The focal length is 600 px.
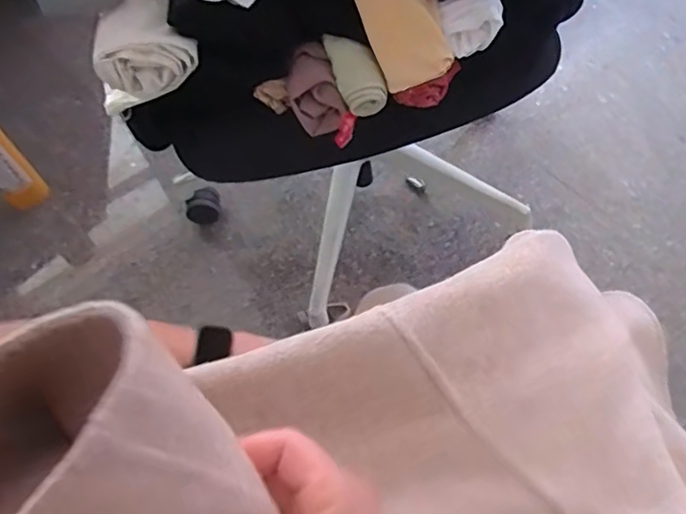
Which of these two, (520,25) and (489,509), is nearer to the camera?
(489,509)

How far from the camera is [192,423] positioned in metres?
0.236

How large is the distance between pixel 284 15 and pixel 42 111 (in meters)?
1.041

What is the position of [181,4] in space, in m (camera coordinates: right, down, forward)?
(-0.160, -0.255, 0.605)

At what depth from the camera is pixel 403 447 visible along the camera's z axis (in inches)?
13.51

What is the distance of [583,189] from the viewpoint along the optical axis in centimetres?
115.6

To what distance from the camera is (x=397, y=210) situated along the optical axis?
1.173 m

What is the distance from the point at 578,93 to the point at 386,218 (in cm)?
57.8

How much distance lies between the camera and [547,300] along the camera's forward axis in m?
0.382

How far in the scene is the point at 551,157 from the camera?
122.1 cm

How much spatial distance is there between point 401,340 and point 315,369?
0.168ft

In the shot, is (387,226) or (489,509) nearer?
(489,509)

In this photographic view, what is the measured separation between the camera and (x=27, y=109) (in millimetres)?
1478

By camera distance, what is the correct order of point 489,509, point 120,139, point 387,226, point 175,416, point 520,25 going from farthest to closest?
1. point 120,139
2. point 387,226
3. point 520,25
4. point 489,509
5. point 175,416

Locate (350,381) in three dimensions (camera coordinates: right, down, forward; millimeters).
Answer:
(6, 69, 351)

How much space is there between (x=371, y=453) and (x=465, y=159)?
97.6 cm

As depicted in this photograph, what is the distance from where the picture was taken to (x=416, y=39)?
2.098ft

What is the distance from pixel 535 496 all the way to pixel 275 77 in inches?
20.88

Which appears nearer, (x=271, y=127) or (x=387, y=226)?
(x=271, y=127)

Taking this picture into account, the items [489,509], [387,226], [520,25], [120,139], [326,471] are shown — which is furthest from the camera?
[120,139]

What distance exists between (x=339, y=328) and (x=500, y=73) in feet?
1.578

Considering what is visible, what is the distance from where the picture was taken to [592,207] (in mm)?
1129

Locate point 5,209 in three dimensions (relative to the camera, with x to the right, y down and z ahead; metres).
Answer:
(-0.646, -0.099, 1.262)
